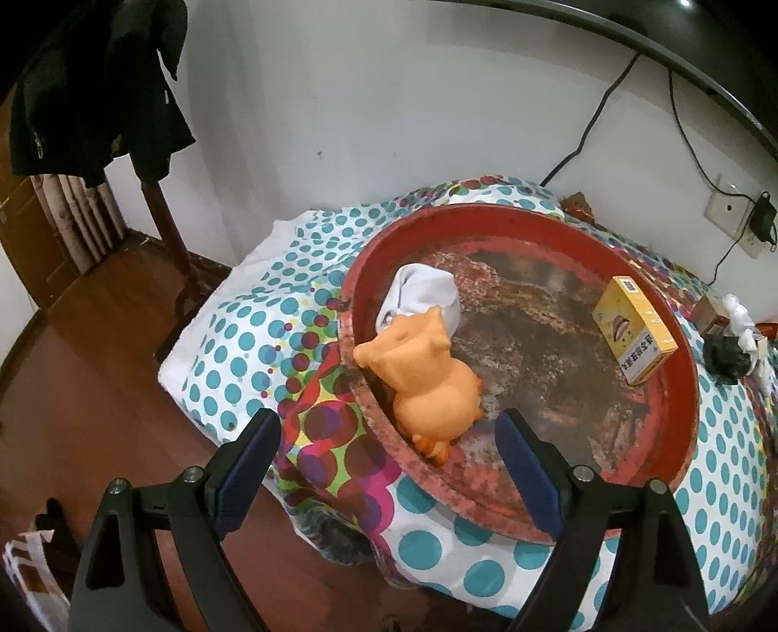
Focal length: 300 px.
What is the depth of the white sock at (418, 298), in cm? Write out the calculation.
Physical size ≈ 5.0 cm
Edge pixels: (385, 297), (459, 301)
Size in pixels = √((459 - 385)² + (301 - 297)²) = 74 px
Distance from the camera = focal length · physical size / size in pixels = 300 · 5.0 / 74 = 20.3 cm
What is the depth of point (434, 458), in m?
0.157
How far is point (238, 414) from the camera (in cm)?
32.4
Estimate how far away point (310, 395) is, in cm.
19.6
